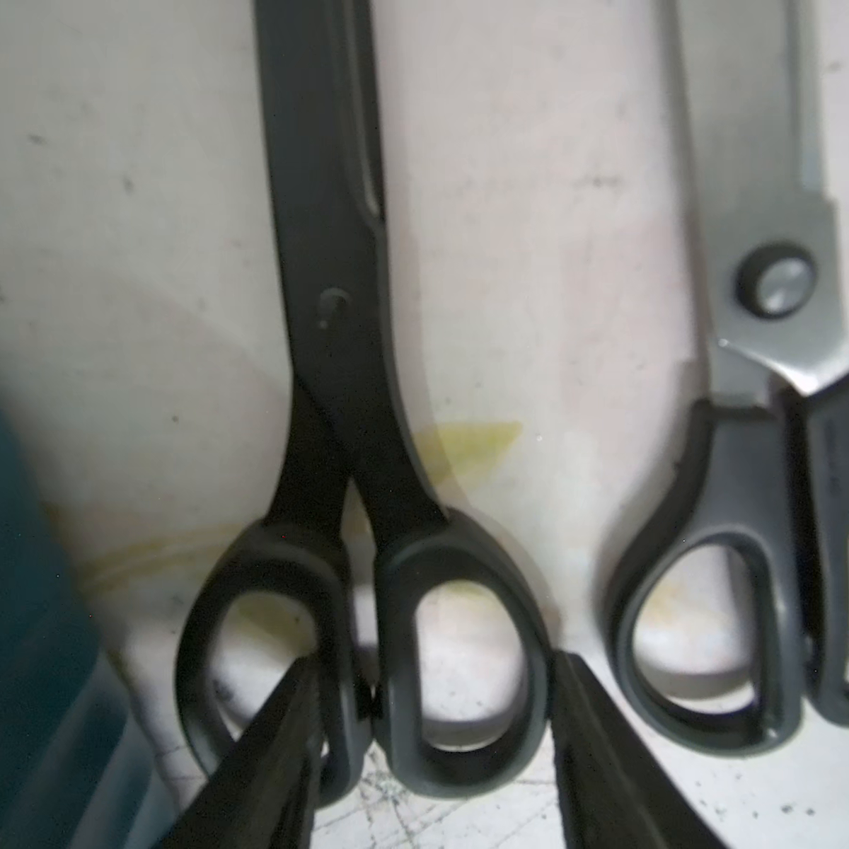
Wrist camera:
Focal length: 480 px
does the gripper need to shift right to line up with the slim black scissors @ (315, 51)
Answer yes or no. Answer: No
how far do the fingers have to go forward to get to the slim black scissors @ (315, 51)
[centimeters] Number only. Answer: 0.6
What vertical offset, in the gripper frame, lies between the slim black scissors @ (315, 51) and the gripper's approach axis (centimeters)? Number only. Use signs: + is up. Answer: 9.9
